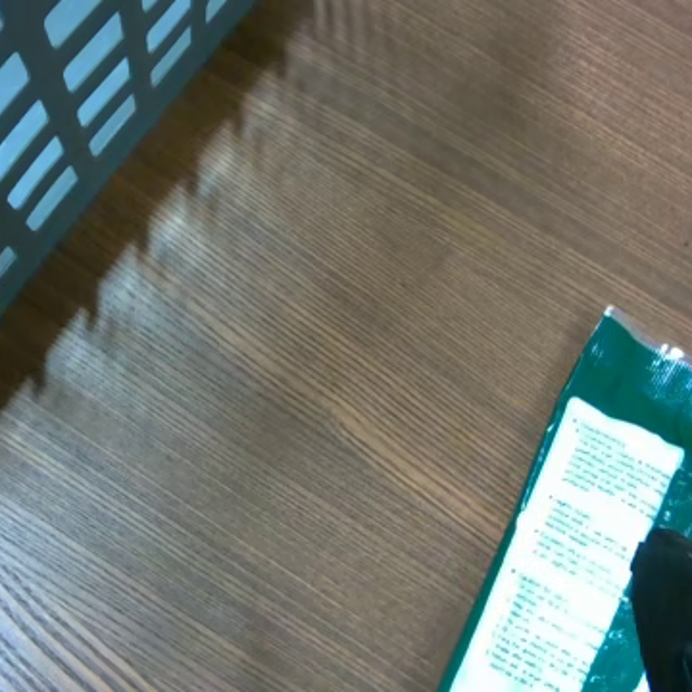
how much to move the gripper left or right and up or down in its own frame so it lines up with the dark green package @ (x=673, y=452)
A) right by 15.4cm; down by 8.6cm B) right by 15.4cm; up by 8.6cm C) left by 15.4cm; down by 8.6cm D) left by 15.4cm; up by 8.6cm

A

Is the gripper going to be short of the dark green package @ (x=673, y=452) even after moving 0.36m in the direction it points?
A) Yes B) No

B

